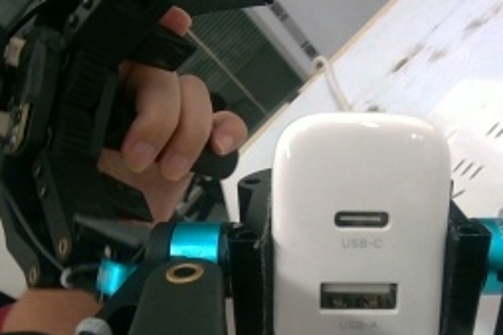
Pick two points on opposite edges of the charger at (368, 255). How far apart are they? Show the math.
True size ~ 3.4 cm
Edge pixels: (274, 255), (442, 255)
Apparent size = 442 - 274 = 168 px
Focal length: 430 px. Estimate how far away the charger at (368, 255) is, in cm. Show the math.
Depth = focal length * true size / apparent size = 430 * 3.4 / 168 = 8.7 cm
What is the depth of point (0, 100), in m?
0.165
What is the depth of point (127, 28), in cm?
14.6
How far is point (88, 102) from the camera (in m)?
0.159
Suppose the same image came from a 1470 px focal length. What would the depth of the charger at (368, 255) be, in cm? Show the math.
Depth = focal length * true size / apparent size = 1470 * 3.4 / 168 = 29.8 cm
